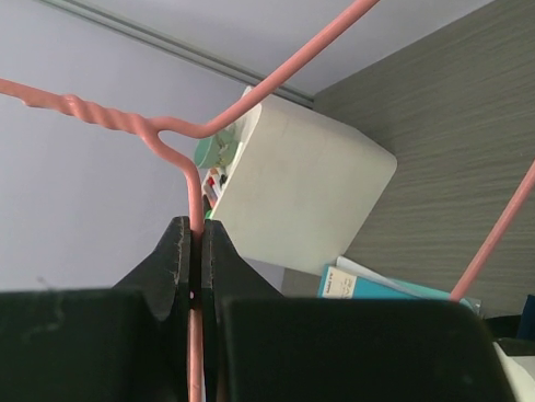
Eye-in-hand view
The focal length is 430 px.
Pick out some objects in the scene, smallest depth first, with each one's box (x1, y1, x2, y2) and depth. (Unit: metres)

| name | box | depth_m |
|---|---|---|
| white storage box | [211, 96, 397, 275] | 0.730 |
| green cup | [194, 129, 239, 169] | 0.785 |

